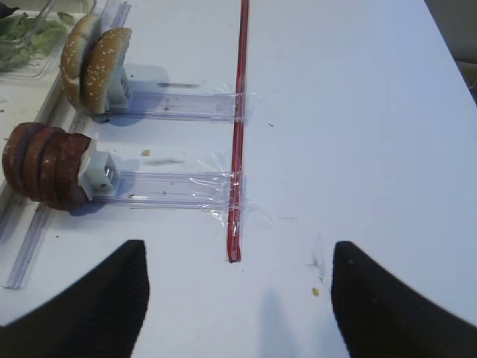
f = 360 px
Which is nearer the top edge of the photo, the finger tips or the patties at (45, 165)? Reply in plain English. The patties at (45, 165) is nearer the top of the photo than the finger tips.
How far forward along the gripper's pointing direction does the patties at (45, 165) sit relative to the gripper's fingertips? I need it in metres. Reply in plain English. Counting only the direction the gripper points, the patties at (45, 165) is ahead of the jaw tips by 0.163 m.
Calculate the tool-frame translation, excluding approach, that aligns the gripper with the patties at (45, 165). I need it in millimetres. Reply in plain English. In the tool frame, pointing the fingers straight at the patties at (45, 165) calls for a shift of 148 mm to the left and 27 mm down.
